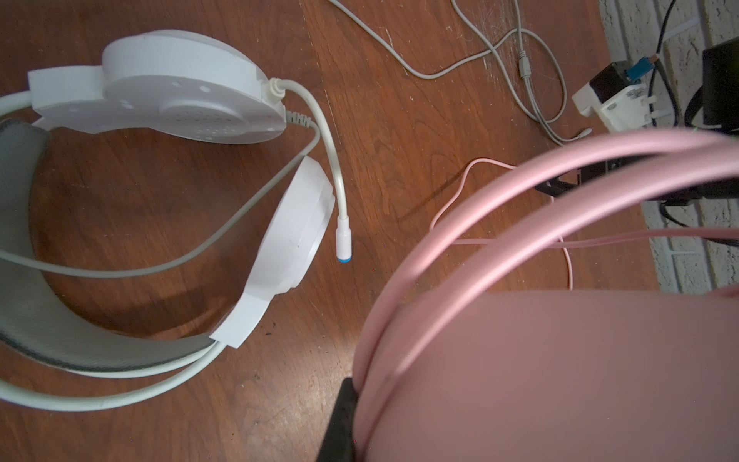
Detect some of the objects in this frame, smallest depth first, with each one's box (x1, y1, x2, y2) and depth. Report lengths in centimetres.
- white headset: [0, 30, 351, 411]; 13.4 cm
- white cable: [265, 78, 352, 263]; 14.5 cm

